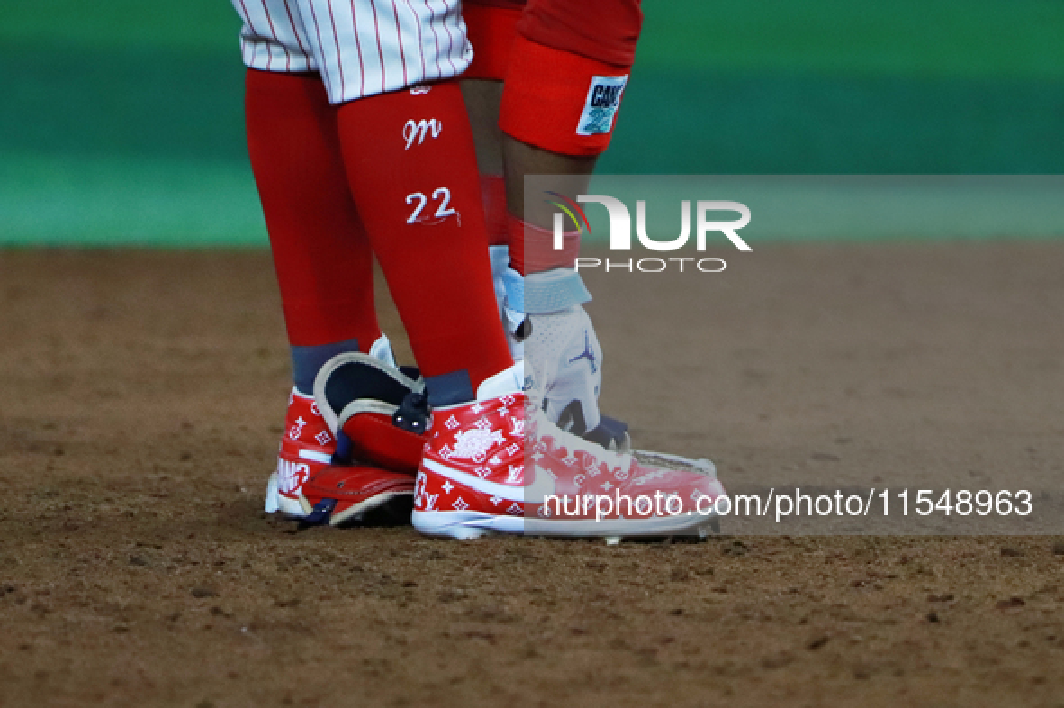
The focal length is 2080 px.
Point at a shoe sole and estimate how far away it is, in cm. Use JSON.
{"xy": [559, 526], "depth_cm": 210.0}
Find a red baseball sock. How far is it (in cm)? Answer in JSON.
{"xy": [429, 226], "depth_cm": 203.0}
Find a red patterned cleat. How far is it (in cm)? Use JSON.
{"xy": [550, 476], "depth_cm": 209.7}
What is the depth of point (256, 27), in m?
2.107
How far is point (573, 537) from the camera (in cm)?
211.1
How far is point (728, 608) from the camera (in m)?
1.888
